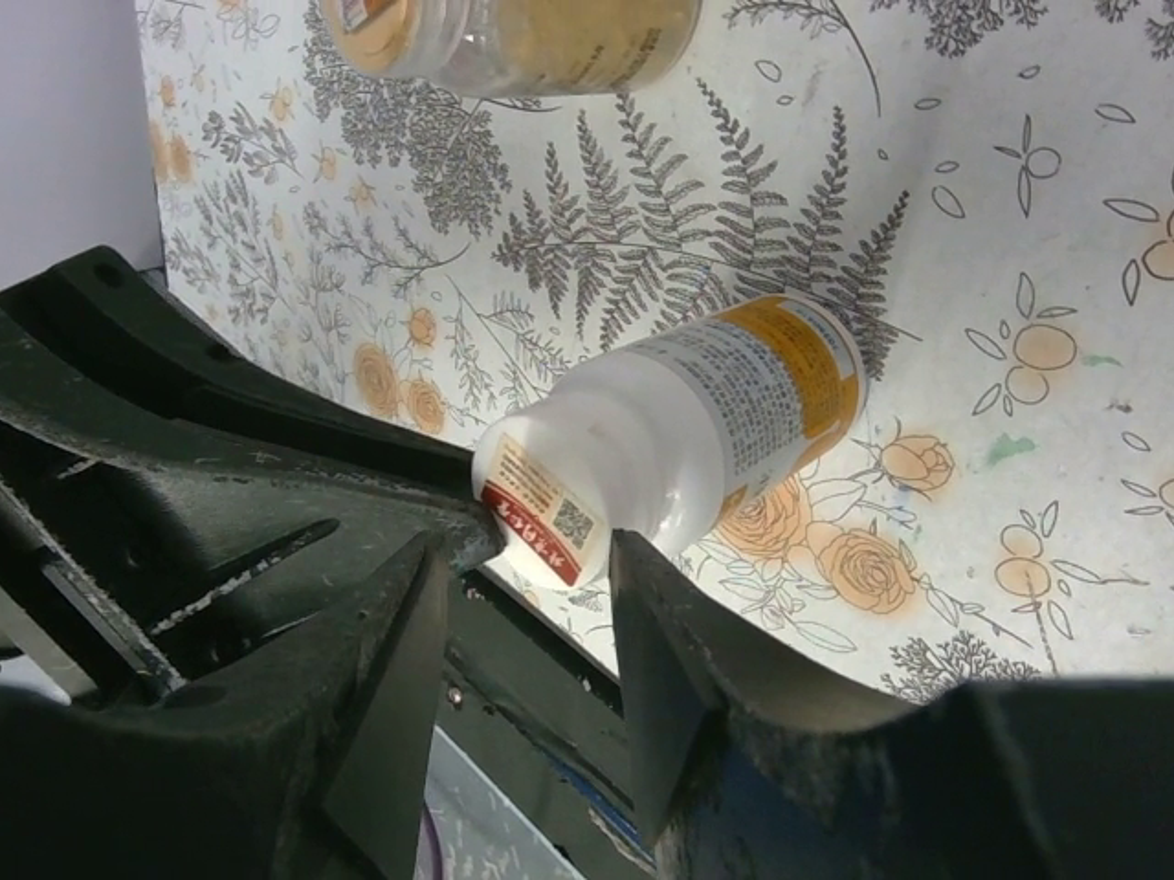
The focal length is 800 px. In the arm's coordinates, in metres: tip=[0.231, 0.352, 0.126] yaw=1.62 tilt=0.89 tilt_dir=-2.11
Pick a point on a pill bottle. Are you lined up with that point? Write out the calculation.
Pill bottle: at (688, 417)
Going straight down, the gripper lands at: (589, 515)
Gap right in the picture ≈ 0.003 m
Gap up in the picture ≈ 0.014 m
Picture right, in the arm's axes = (cos(yaw), sin(yaw)) = (cos(1.62), sin(1.62)) = (-0.049, 0.999)
Picture up, in the arm's axes = (-sin(yaw), cos(yaw)) = (-0.999, -0.049)
Move = gap right × picture right + gap up × picture up = 0.003 × (-0.049, 0.999) + 0.014 × (-0.999, -0.049) = (-0.014, 0.002) m
Target = tip + move = (0.231, 0.352) + (-0.014, 0.002) = (0.217, 0.354) m
Length of the move = √((-0.014)² + 0.002²) = 0.014 m
Lined up (within 0.02 m)? 0.014 < 0.02, so yes
